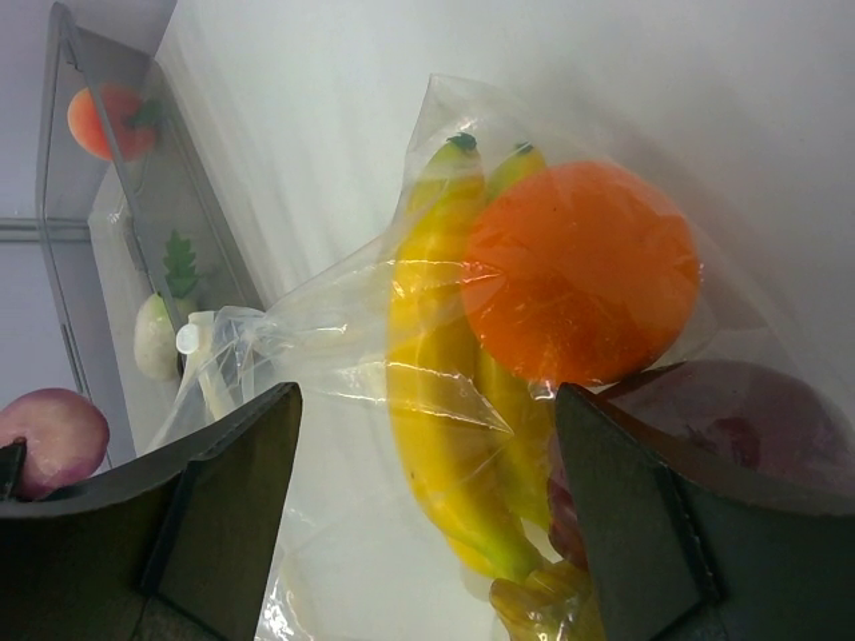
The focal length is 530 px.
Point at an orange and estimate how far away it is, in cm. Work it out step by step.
Position in the image: (580, 286)
Edge pixels: (472, 326), (687, 224)
Size in pixels = sqrt((687 - 472)^2 + (326 - 224)^2) = 238 px
Actual size: about 6.7 cm
Depth = focal length * actual size / size in pixels = 530 * 6.7 / 238 = 14.9 cm
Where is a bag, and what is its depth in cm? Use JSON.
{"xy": [536, 266], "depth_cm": 14.9}
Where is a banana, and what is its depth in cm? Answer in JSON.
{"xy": [476, 526], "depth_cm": 19.8}
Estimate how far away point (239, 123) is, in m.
0.437
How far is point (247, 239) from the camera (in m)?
0.447
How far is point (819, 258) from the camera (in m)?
0.170
